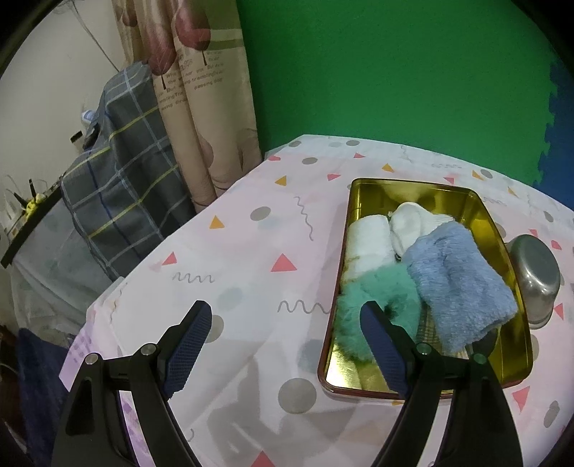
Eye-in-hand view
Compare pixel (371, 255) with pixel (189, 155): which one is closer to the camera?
pixel (371, 255)

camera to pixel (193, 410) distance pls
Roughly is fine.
0.14 meters

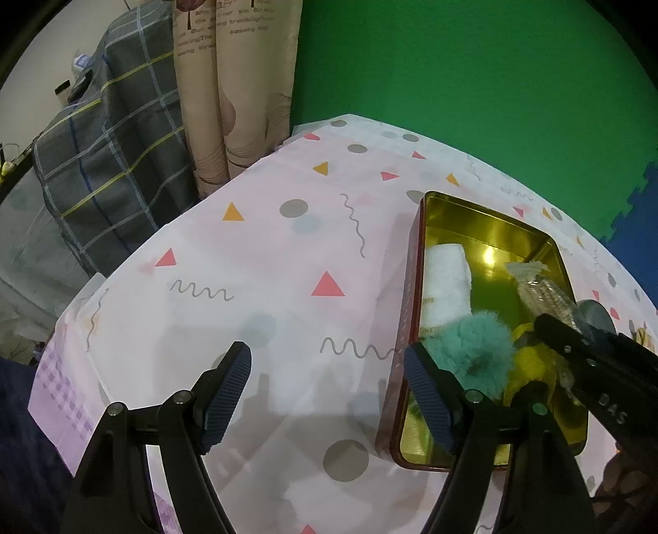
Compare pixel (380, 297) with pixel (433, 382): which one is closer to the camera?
pixel (433, 382)

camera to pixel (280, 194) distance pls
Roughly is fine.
0.29 meters

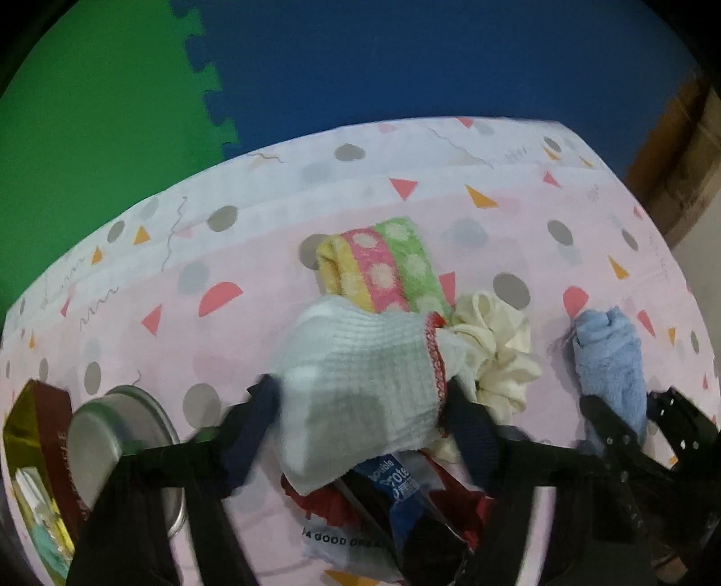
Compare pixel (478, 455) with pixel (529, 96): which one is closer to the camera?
pixel (478, 455)

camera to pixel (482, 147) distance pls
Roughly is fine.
0.26 meters

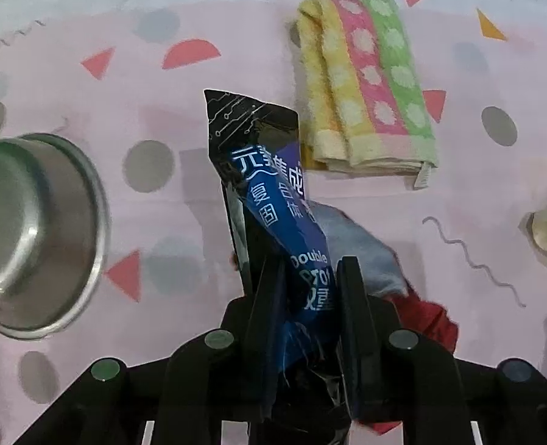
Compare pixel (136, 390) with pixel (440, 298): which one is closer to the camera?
pixel (136, 390)

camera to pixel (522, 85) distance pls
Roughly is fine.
0.23 meters

